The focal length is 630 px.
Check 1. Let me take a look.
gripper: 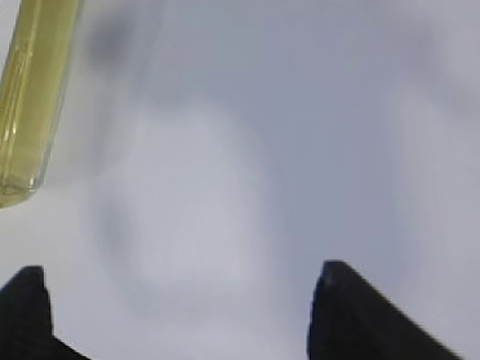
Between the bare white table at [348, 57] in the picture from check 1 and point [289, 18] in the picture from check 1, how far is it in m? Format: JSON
{"estimate_m": 0.034}
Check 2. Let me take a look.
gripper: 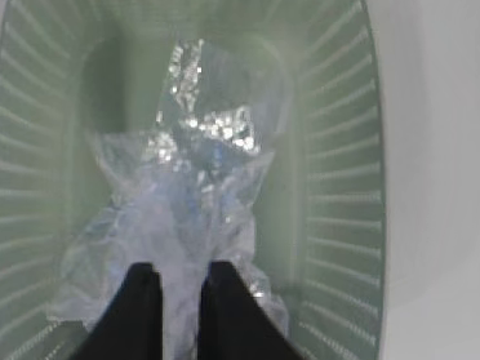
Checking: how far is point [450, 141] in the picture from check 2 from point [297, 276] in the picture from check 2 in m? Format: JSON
{"estimate_m": 0.110}
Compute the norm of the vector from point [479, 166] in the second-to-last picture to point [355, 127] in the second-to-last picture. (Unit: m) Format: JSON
{"estimate_m": 0.061}
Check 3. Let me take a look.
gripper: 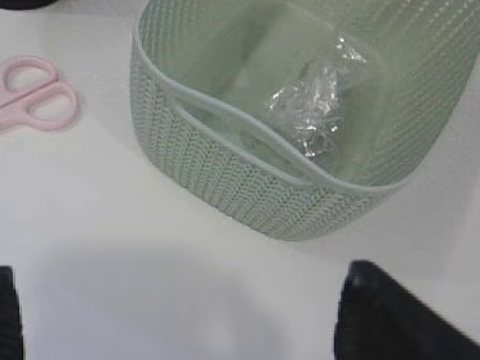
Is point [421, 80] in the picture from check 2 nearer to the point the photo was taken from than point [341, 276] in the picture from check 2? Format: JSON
{"estimate": false}
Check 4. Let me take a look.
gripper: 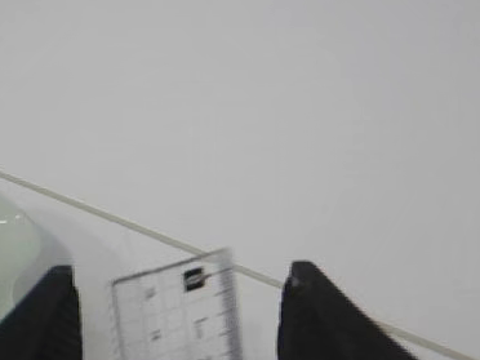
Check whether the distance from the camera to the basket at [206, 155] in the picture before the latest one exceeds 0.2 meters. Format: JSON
{"estimate": true}
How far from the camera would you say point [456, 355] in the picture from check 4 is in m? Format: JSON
{"estimate_m": 0.299}
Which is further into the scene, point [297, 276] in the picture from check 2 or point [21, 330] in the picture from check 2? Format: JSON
{"estimate": "point [297, 276] in the picture from check 2"}
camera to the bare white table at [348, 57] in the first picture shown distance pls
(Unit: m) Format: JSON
{"estimate_m": 0.311}
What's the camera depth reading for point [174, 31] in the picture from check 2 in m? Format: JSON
{"estimate_m": 0.333}
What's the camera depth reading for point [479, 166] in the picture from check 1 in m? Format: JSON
{"estimate_m": 0.316}
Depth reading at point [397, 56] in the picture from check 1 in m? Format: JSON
{"estimate_m": 0.311}
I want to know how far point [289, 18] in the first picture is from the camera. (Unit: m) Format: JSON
{"estimate_m": 0.309}
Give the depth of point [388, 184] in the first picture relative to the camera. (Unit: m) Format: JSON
{"estimate_m": 0.317}
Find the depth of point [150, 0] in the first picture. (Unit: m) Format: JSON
{"estimate_m": 0.309}
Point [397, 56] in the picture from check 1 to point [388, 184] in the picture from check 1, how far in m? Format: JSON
{"estimate_m": 0.062}
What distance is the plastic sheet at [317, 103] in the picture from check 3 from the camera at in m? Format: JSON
{"estimate_m": 0.359}
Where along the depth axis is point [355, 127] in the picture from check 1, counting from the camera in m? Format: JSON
{"estimate_m": 0.315}
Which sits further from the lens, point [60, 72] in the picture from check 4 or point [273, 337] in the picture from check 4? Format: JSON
{"estimate": "point [60, 72] in the picture from check 4"}
